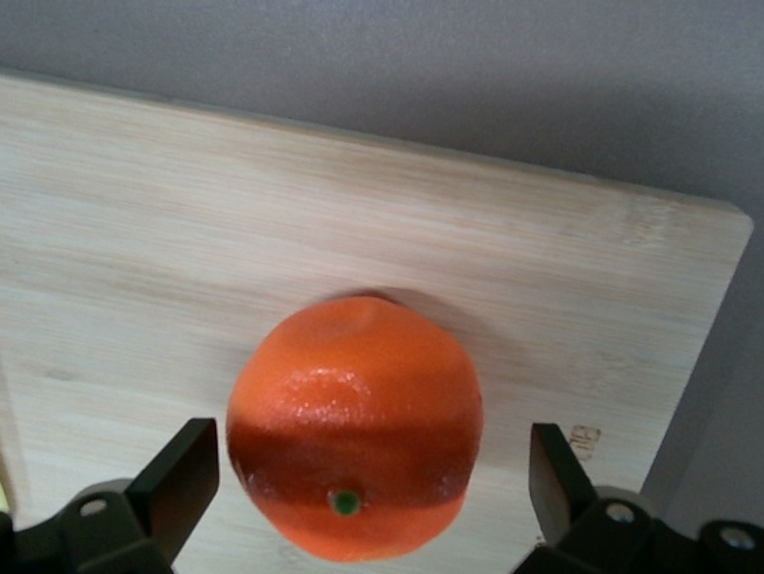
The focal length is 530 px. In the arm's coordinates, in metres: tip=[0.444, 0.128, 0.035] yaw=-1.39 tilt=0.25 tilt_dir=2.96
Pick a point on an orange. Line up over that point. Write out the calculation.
Orange: at (358, 428)
Where the gripper would land: (374, 451)
Gap right in the image ≈ 0.001 m
Gap up in the image ≈ 0.027 m
Image right, in the arm's axes = (cos(yaw), sin(yaw)) = (cos(-1.39), sin(-1.39)) = (0.180, -0.984)
Image up, in the arm's axes = (-sin(yaw), cos(yaw)) = (0.984, 0.180)
Move = gap right · image right + gap up · image up = 0.001 · (0.180, -0.984) + 0.027 · (0.984, 0.180) = (0.027, 0.004) m
New position = tip + move = (0.444, 0.128) + (0.027, 0.004) = (0.471, 0.132) m
Length of the move = √(0.027² + 0.004²) = 0.027 m
Already lined up (within 0.02 m)? 0.027 ≥ 0.02, so no
